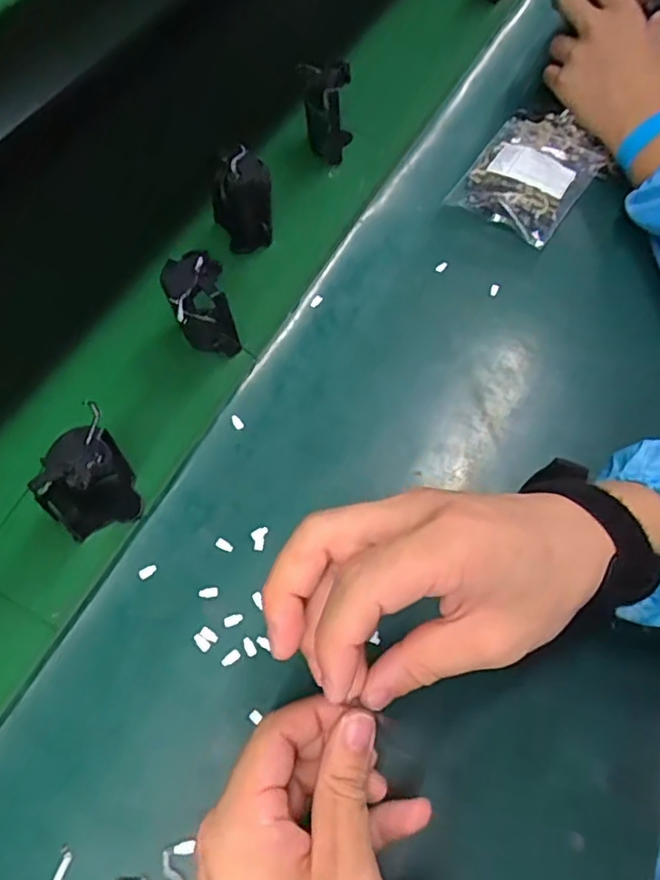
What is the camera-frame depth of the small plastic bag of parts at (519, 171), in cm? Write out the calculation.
Edges: (568, 111), (477, 214)
True size across the line of sight ≈ 12.5 cm
Apparent size = √((568 - 477)² + (214 - 111)²) = 137 px
Focal length ≈ 610 px
Distance = focal length · true size / apparent size = 610 · 12.5 / 137 = 55.7 cm
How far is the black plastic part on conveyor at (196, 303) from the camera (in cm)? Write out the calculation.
Edges: (194, 249), (221, 355)
True size across the line of sight ≈ 7.9 cm
Apparent size = √((221 - 194)² + (355 - 249)²) = 109 px
Distance = focal length · true size / apparent size = 610 · 7.9 / 109 = 44.2 cm
